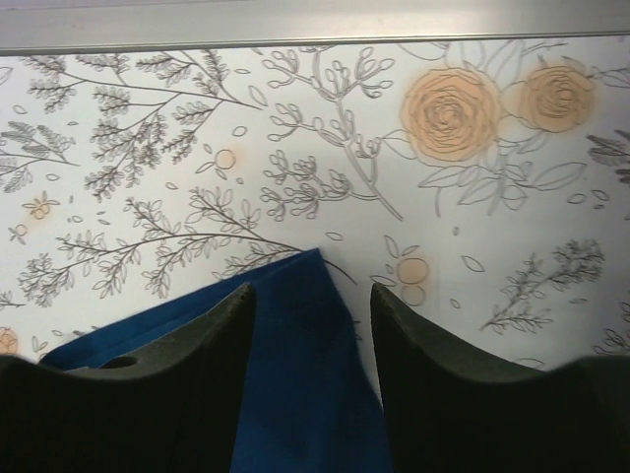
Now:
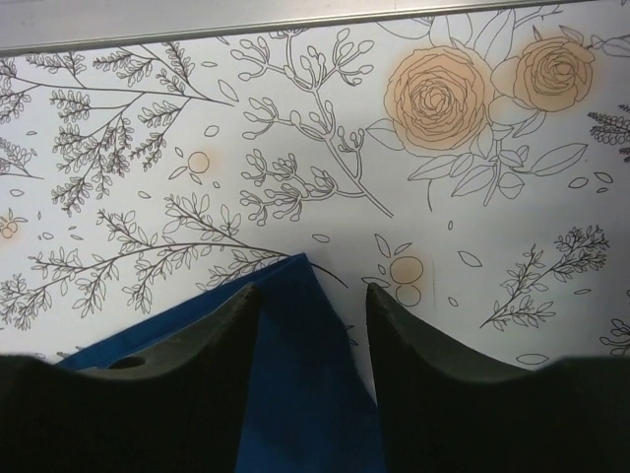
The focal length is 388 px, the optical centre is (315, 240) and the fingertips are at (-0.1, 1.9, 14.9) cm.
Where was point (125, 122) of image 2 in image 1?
[160, 119]
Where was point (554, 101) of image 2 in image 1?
[556, 122]
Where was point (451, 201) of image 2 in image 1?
[457, 209]
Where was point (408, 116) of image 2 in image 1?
[421, 129]
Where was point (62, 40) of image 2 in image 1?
[108, 43]
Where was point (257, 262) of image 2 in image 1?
[272, 255]
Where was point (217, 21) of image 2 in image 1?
[251, 34]
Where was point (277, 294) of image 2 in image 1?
[289, 286]
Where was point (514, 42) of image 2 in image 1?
[521, 68]
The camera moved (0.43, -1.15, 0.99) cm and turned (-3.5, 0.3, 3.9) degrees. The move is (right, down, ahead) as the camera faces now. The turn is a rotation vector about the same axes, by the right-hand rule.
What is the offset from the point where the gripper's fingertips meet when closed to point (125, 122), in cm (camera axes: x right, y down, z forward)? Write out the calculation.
In image 1: (160, 119)
Lens distortion: small
With the camera's turn undone = (160, 119) rotated by (3.5, -0.3, -3.9) degrees = (146, 103)
Disparity in x = 146 − 125 = 21 px
Pixels from centre = 146 − 315 = -169 px
Depth = (focal length × move right − pixels from centre × move ahead) ÷ disparity = (388 × 0.43 − (-169) × 0.99) ÷ 21 = (166.84 − (-167.31)) ÷ 21 = 334.15 ÷ 21 = 15.9 cm
Right of the camera = (x − centre x) × depth ÷ focal length = (125 − 315) × 15.9 ÷ 388 = -7.8 cm
Down from the camera = (y − centre y) × depth ÷ focal length = (122 − 240) × 15.9 ÷ 388 = -4.8 cm
From the fingertips = (right, down, depth) − fingertips = (-7.8, -4.8, 15.9) − (-0.1, 1.9, 14.9) = (-7.7, -6.7, 1.0) cm
Between the fingers? no
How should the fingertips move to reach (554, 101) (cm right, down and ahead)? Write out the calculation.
In image 1: (556, 122)
Lens distortion: small
With the camera's turn undone = (556, 122) rotated by (3.5, -0.3, -3.9) degrees = (549, 80)
Disparity in y = 80 − 101 = -21 px
Pixels from centre = 80 − 240 = -160 px
Depth = (focal length × move down − pixels from centre × move ahead) ÷ disparity = (388 × (-1.15) − (-160) × 0.99) ÷ (-21) = (-446.2 − (-158.4)) ÷ (-21) = -287.8 ÷ (-21) = 13.7 cm
Right of the camera ≈ 8.6 cm
Down from the camera ≈ -5.0 cm
From the fingertips = (right, down, depth) − fingertips = (8.6, -5.0, 13.7) − (-0.1, 1.9, 14.9) = (8.7, -6.9, -1.2) cm
Between the fingers? no
